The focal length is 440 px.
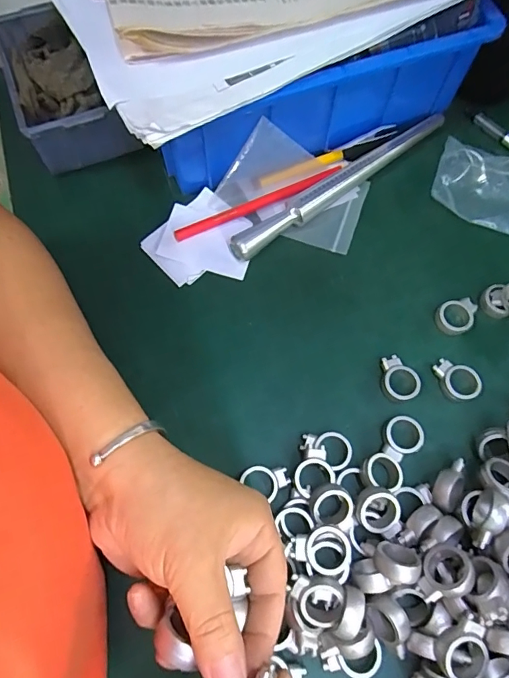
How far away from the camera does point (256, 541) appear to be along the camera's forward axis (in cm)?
20.9

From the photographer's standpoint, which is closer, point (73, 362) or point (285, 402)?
point (73, 362)

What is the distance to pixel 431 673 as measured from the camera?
239mm

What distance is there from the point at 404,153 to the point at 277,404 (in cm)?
25.9

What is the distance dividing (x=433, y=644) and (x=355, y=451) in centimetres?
11.3

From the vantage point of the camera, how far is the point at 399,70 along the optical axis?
0.339 m

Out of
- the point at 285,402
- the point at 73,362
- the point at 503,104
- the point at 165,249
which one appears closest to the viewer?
the point at 73,362

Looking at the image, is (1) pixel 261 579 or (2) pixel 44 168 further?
(2) pixel 44 168

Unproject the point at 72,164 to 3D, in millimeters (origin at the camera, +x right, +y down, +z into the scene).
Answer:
(-160, -154, 386)

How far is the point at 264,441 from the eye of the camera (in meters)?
0.302

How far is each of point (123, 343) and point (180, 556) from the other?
193 mm

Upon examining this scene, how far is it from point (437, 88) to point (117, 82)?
0.876 ft

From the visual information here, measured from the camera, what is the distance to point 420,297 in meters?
0.351

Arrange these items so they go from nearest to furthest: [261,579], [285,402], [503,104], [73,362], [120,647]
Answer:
[261,579]
[73,362]
[120,647]
[285,402]
[503,104]

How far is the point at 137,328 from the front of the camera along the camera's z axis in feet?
1.126

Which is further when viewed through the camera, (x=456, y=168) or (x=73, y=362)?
(x=456, y=168)

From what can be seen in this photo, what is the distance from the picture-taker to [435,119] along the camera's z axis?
1.314 ft

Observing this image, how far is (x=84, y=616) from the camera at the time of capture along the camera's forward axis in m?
0.212

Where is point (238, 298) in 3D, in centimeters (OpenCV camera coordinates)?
(-1.2, -3.2, 34.9)

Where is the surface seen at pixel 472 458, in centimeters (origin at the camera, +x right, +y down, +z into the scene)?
(15.1, 8.3, 30.3)

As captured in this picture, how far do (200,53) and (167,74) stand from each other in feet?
0.094

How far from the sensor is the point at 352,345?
0.333 metres

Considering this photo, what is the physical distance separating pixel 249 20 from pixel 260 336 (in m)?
0.231
